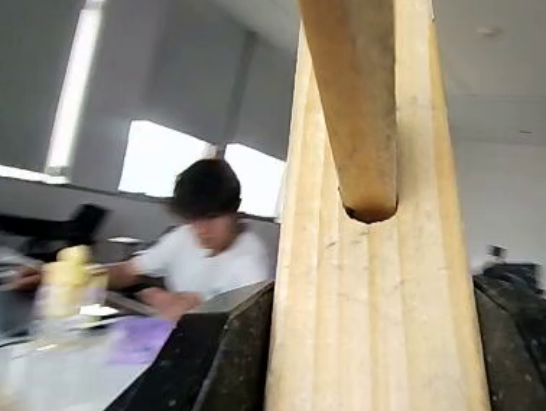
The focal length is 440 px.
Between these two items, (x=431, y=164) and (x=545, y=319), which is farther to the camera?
(x=431, y=164)

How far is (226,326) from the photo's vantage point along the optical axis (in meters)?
0.070

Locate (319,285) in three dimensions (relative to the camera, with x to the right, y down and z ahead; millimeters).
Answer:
(9, 15, 81)

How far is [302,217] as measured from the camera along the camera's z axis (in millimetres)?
90

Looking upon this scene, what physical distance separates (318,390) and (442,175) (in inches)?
1.94

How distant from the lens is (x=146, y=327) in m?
0.845

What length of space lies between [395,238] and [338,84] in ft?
0.107

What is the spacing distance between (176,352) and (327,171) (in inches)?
1.92

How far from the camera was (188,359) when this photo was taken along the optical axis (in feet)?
0.215

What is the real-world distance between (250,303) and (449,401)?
0.038 metres

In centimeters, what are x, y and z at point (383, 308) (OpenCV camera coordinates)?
(1.9, 1.8, 7.5)

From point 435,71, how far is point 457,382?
2.92 inches

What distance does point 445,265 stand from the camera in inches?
3.00

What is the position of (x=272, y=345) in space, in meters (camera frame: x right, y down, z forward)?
(0.000, 0.026, 0.079)

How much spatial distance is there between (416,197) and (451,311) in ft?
0.082

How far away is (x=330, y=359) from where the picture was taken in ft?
0.239

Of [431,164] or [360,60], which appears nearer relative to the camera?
[360,60]

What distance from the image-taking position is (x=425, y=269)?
76 mm

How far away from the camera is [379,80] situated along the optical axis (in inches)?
2.44

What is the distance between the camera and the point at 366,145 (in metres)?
0.070
